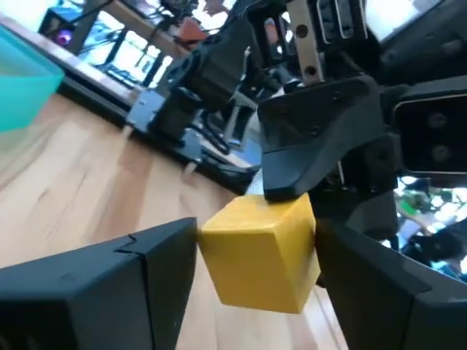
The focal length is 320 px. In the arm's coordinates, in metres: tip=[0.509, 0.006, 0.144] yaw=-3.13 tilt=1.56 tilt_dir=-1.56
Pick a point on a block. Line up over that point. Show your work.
Block: pixel (258, 236)
Spot straight below the gripper: (257, 233)
Error right in the image ≈ -0.005 m
Error up in the image ≈ -0.014 m
Image right, in the arm's axes = (cos(yaw), sin(yaw)) = (cos(-3.13), sin(-3.13)) = (-1.000, -0.012)
Image up, in the arm's axes = (-sin(yaw), cos(yaw)) = (0.012, -1.000)
Move = error right * image right + error up * image up = -0.005 * (-1.000, -0.012) + (-0.014) * (0.012, -1.000) = (0.005, 0.014) m
New position = tip + move = (0.509, 0.006) + (0.005, 0.014) = (0.514, 0.020) m
Distance to move = sqrt(0.005^2 + 0.014^2) = 0.015 m
Lined up to begin with (within 0.02 m)? 0.015 < 0.02, so yes
